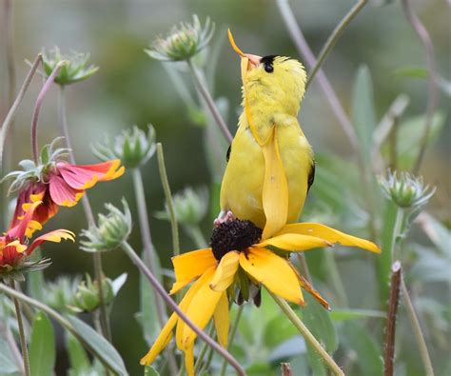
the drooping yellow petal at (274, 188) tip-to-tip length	1.7 inches.
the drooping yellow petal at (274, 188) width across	0.4 inches.
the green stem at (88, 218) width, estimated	0.1 inches.
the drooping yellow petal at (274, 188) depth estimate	22.5 inches.
